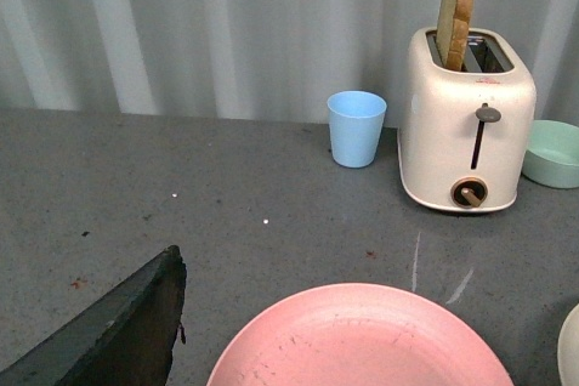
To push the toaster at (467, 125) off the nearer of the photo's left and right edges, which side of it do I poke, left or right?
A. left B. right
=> A
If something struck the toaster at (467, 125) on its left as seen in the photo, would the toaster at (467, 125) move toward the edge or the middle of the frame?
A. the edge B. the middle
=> A
